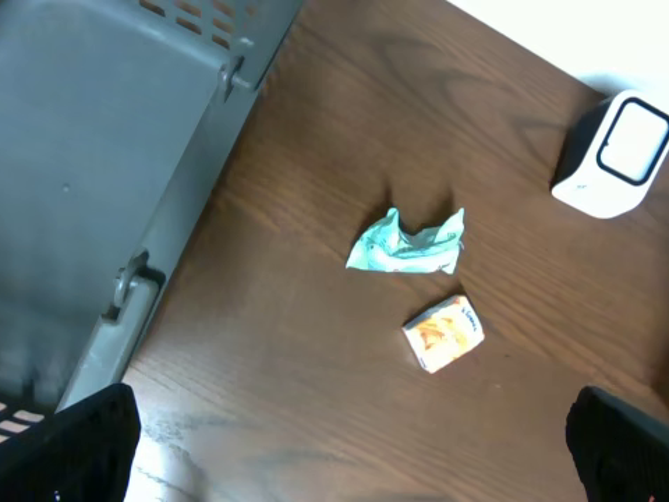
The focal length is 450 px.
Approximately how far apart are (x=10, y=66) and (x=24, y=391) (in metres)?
0.285

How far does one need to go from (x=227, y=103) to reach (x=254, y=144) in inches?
7.64

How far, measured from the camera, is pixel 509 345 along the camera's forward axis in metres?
0.510

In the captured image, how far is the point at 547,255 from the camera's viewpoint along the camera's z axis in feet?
1.753

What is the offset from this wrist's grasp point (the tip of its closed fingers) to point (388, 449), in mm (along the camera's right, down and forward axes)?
(54, 174, 374)

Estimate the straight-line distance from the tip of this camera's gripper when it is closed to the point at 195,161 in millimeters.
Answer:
222

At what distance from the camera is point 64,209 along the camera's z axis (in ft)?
1.337

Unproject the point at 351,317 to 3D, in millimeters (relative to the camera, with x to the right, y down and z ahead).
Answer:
(19, 70, 478)

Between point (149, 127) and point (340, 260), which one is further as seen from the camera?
point (340, 260)

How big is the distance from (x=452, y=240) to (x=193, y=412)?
11.99 inches

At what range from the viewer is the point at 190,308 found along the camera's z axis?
0.447 meters

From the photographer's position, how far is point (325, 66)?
507 mm

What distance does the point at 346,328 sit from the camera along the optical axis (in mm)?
476

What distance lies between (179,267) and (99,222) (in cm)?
8.1

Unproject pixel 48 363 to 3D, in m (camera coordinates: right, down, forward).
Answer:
(-0.244, 0.096, 0.390)

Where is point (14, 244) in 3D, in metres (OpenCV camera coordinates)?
(-0.276, -0.005, 0.396)

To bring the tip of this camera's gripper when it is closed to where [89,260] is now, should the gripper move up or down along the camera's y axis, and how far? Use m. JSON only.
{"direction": "up", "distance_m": 0.026}

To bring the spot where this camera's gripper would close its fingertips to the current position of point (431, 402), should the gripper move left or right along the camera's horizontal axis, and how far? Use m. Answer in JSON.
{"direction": "right", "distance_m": 0.103}

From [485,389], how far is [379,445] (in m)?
0.134

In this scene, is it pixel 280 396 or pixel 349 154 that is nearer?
pixel 280 396

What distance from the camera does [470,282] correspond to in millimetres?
510

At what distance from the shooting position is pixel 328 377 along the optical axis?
466mm

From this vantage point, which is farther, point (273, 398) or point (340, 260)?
point (340, 260)

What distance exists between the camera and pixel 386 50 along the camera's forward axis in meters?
0.525

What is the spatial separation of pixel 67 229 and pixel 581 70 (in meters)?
0.608
